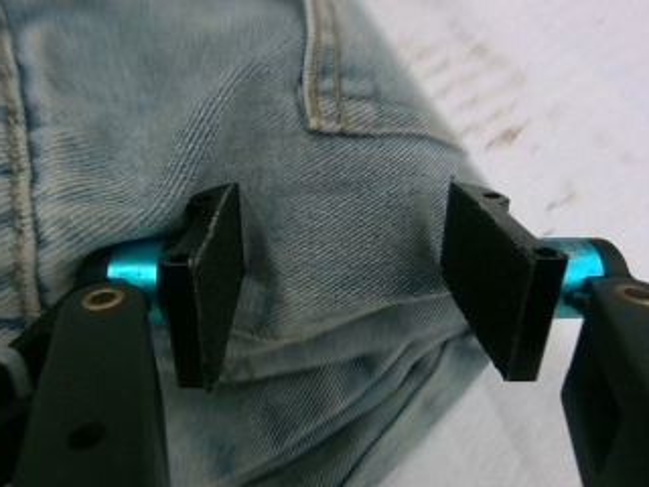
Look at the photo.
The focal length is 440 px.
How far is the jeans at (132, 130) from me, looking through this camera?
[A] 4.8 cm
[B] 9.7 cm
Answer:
[B] 9.7 cm
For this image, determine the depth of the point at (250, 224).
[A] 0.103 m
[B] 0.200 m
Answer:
[A] 0.103 m
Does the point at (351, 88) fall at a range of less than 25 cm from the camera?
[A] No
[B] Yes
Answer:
[B] Yes
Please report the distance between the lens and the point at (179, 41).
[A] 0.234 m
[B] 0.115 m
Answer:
[B] 0.115 m
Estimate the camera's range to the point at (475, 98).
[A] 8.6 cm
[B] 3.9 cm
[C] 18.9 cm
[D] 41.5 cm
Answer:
[C] 18.9 cm
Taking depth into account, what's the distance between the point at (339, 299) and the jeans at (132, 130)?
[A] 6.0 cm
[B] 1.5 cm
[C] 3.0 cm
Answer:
[A] 6.0 cm
